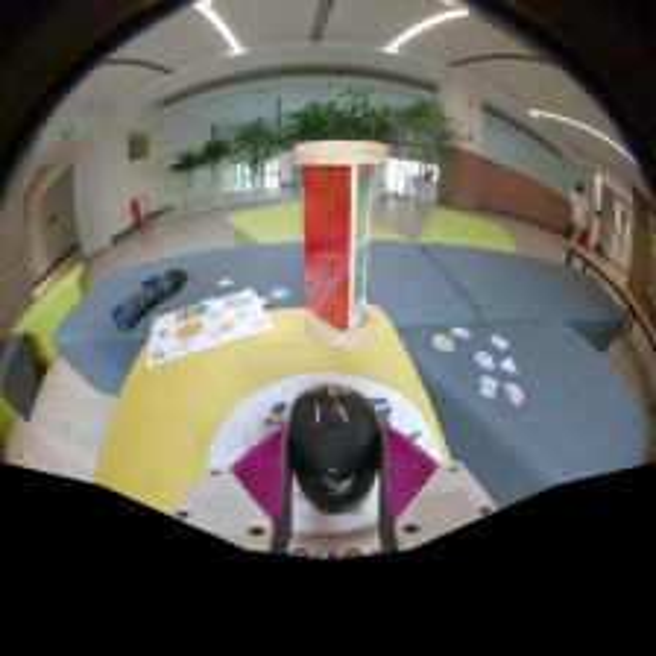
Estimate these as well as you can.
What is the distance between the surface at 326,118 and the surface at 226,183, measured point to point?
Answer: Close to 324.0 cm.
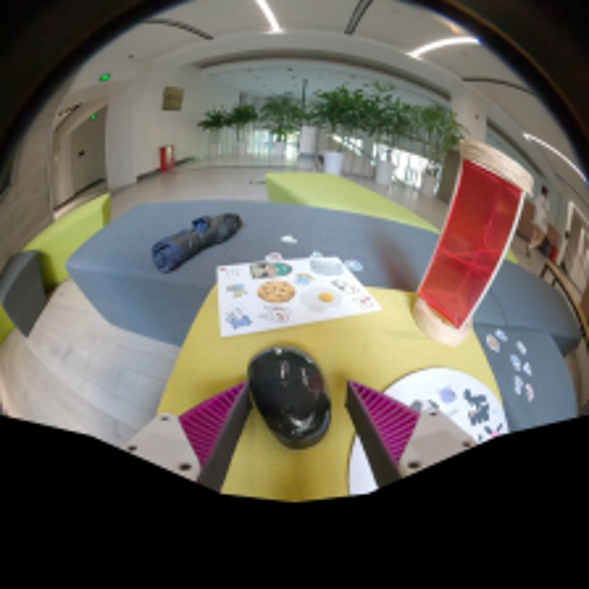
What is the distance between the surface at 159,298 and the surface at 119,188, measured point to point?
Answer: Close to 463.7 cm.
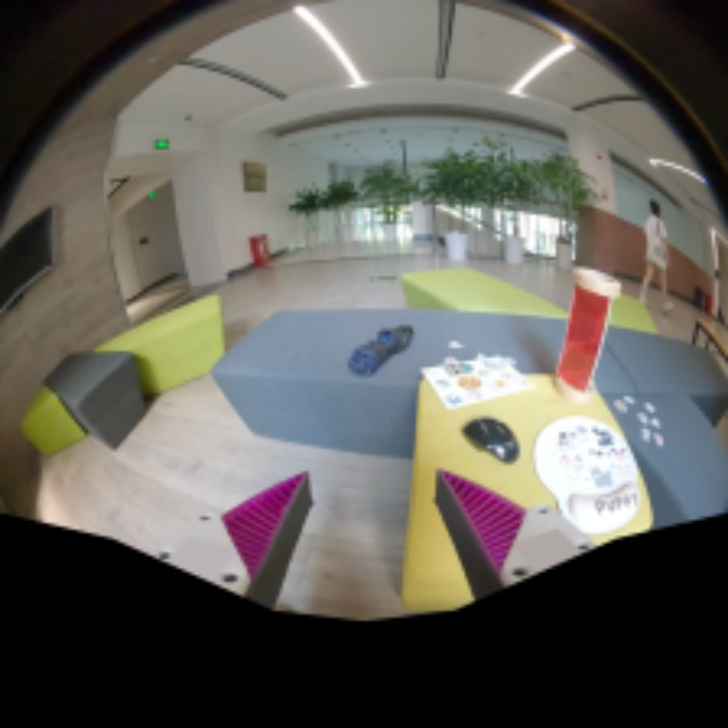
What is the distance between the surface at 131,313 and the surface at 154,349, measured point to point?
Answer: Close to 422.1 cm.
